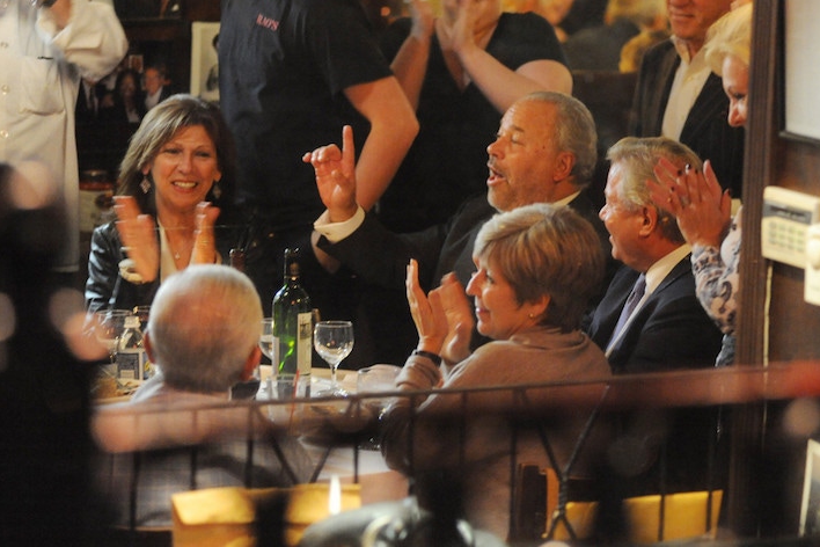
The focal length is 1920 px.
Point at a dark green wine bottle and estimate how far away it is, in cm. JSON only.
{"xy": [292, 325], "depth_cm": 427.6}
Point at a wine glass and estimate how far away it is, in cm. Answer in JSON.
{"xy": [334, 345], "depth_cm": 424.1}
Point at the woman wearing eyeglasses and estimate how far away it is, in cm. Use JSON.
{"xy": [462, 84], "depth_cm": 420.7}
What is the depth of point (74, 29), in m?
4.069
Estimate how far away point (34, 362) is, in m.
2.271
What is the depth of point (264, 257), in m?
4.236
